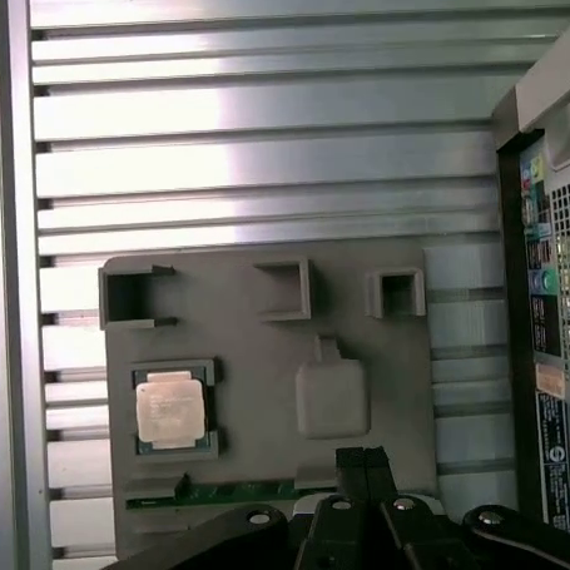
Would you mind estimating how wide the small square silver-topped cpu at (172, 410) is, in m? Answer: about 0.043 metres
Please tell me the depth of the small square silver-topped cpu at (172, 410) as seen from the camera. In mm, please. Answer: about 318 millimetres
